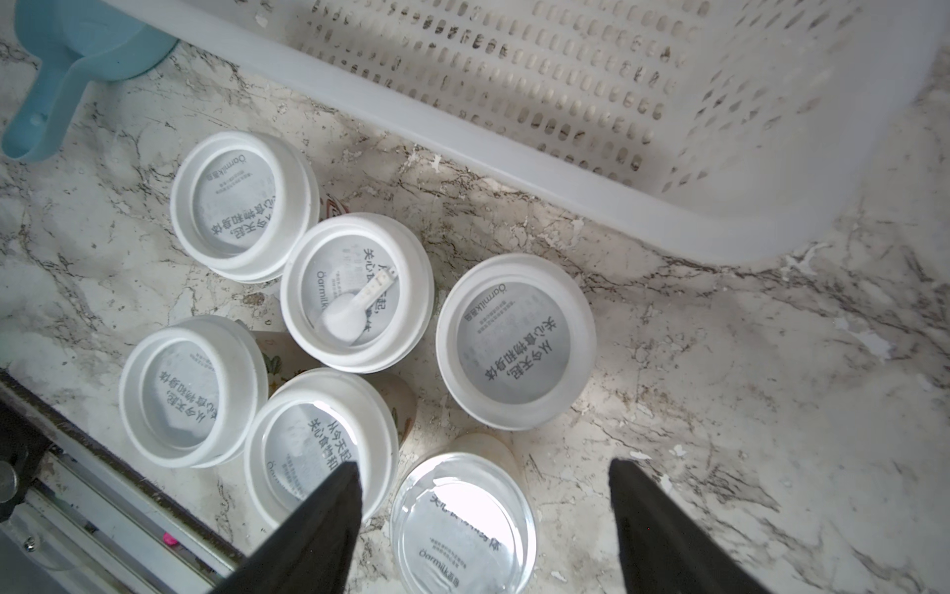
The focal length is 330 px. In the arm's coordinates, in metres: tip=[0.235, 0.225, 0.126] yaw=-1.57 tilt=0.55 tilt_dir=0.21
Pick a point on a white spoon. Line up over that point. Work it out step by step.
White spoon: at (344, 316)
Going straight down, the gripper lands at: (492, 433)
Error right in the picture ≈ -0.069 m
Error up in the picture ≈ 0.045 m
Picture right, in the arm's axes = (cos(yaw), sin(yaw)) = (cos(-1.57), sin(-1.57)) = (0.001, -1.000)
Picture up, in the arm's axes = (-sin(yaw), cos(yaw)) = (1.000, 0.001)
Move = error right × picture right + error up × picture up = -0.069 × (0.001, -1.000) + 0.045 × (1.000, 0.001) = (0.045, 0.069) m
New position = tip + move = (0.235, 0.225) + (0.045, 0.069) = (0.280, 0.294) m
Distance to move = √(0.045² + 0.069²) = 0.082 m
Lined up already (within 0.02 m)? 0.082 ≥ 0.02, so no
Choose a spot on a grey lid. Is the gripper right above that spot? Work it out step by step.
Grey lid: at (463, 537)
Going straight down, the gripper lands at: (492, 433)
Error right in the picture ≈ -0.014 m
Error up in the picture ≈ -0.050 m
Picture right, in the arm's axes = (cos(yaw), sin(yaw)) = (cos(-1.57), sin(-1.57)) = (0.001, -1.000)
Picture up, in the arm's axes = (-sin(yaw), cos(yaw)) = (1.000, 0.001)
Move = error right × picture right + error up × picture up = -0.014 × (0.001, -1.000) + (-0.050) × (1.000, 0.001) = (-0.050, 0.014) m
New position = tip + move = (0.235, 0.225) + (-0.050, 0.014) = (0.185, 0.239) m
Distance to move = √((-0.050)² + 0.014²) = 0.052 m
Lined up (within 0.02 m)? 0.052 ≥ 0.02, so no
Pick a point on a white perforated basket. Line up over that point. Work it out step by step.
White perforated basket: at (690, 120)
Going straight down, the gripper lands at: (492, 433)
Error right in the picture ≈ 0.110 m
Error up in the picture ≈ 0.152 m
Picture right, in the arm's axes = (cos(yaw), sin(yaw)) = (cos(-1.57), sin(-1.57)) = (0.001, -1.000)
Picture up, in the arm's axes = (-sin(yaw), cos(yaw)) = (1.000, 0.001)
Move = error right × picture right + error up × picture up = 0.110 × (0.001, -1.000) + 0.152 × (1.000, 0.001) = (0.152, -0.110) m
New position = tip + move = (0.235, 0.225) + (0.152, -0.110) = (0.387, 0.115) m
Distance to move = √(0.152² + (-0.110)²) = 0.188 m
Lined up already (within 0.02 m)? 0.188 ≥ 0.02, so no
